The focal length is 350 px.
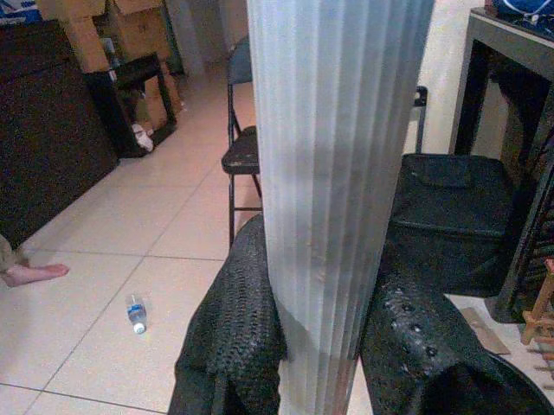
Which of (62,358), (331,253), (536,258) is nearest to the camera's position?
(331,253)

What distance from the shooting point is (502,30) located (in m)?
0.86

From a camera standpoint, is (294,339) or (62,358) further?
(62,358)

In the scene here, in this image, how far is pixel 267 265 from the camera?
0.08m

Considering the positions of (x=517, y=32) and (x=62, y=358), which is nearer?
(x=517, y=32)

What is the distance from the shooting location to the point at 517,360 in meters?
0.83

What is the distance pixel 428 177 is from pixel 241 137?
0.65 meters

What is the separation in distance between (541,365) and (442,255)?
12.65 inches

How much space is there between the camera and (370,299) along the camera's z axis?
0.07 meters

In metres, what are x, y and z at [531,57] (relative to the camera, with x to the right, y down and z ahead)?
(0.531, -0.310, 0.728)

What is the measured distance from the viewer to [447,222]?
91.5 centimetres

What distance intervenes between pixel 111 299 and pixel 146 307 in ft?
0.49

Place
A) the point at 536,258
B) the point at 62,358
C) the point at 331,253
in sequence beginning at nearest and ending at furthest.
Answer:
the point at 331,253 < the point at 536,258 < the point at 62,358

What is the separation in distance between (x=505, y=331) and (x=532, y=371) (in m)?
0.11

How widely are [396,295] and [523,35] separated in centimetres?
94.6

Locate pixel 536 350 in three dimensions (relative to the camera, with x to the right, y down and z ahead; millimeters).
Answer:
(623, 353, 838)

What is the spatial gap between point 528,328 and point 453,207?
0.34m

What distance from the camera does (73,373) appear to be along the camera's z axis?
3.125 feet

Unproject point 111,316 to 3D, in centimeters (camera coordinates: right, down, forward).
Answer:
(-53.3, 35.5, 110.5)

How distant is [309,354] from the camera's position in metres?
0.07

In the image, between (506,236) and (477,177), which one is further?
(477,177)

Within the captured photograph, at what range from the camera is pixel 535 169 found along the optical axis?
72.2cm

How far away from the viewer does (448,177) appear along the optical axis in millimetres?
1095
